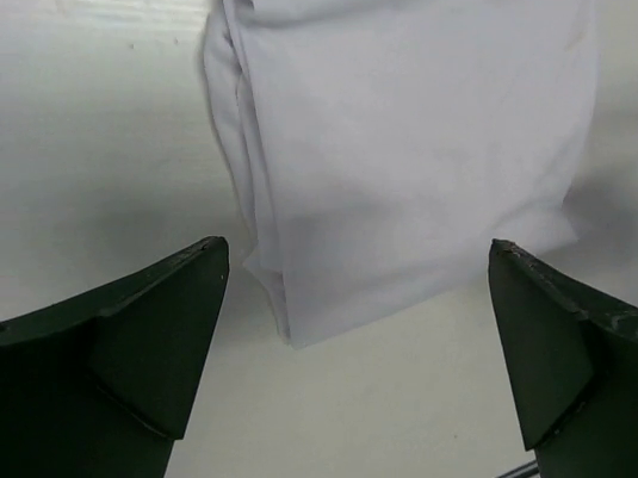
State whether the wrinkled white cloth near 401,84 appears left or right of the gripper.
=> Right.
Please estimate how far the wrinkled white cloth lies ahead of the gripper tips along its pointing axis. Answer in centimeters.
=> Around 13.7 cm.
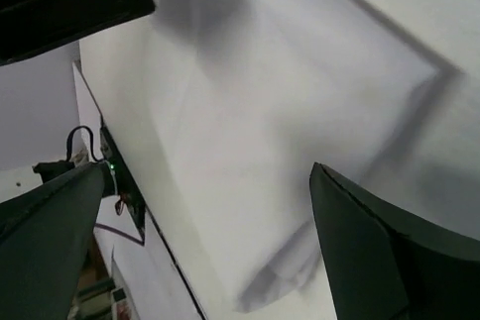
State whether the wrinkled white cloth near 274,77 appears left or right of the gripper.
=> Right.
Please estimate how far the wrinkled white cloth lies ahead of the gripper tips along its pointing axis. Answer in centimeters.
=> Around 10.0 cm.
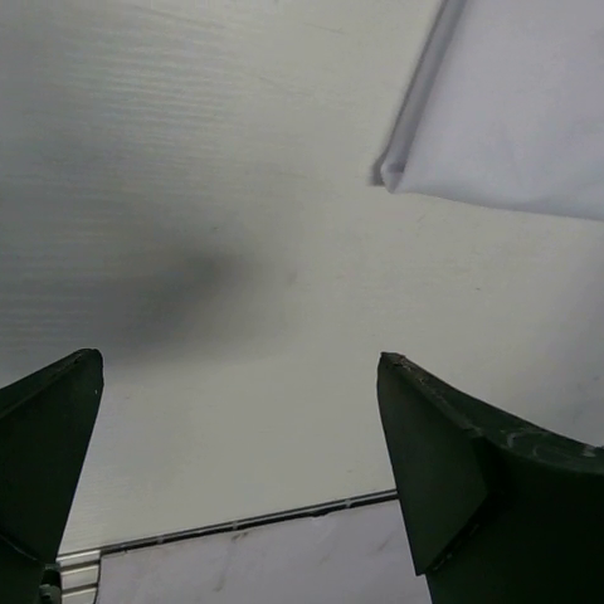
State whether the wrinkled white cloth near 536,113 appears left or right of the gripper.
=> Right.
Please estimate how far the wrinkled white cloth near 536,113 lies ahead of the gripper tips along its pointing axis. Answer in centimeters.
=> Around 13.0 cm.
